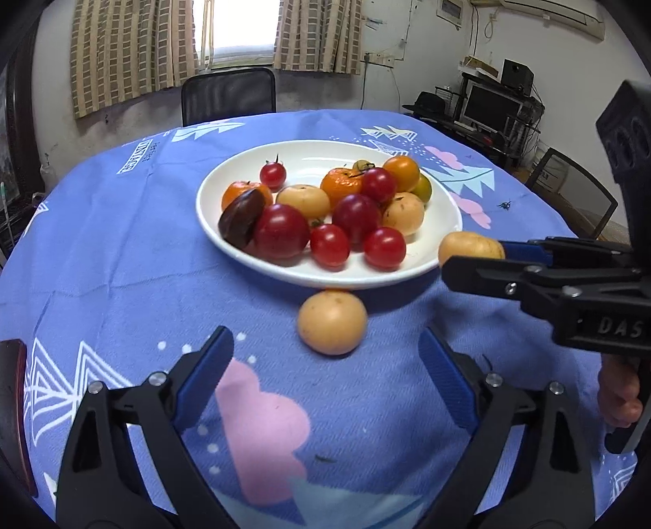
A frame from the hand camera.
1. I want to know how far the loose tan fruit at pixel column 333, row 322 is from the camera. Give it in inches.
Roughly 5.2 inches from the viewpoint.
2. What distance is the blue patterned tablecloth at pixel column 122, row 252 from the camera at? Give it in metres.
Depth: 0.182 metres.
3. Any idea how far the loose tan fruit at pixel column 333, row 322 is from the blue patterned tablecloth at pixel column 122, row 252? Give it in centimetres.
Around 20.9 centimetres.
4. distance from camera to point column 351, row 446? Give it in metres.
It's roughly 0.104 metres from the lens.
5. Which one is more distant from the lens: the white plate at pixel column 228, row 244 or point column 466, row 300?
I'd go with point column 466, row 300.
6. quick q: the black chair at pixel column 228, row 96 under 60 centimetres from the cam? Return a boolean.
False
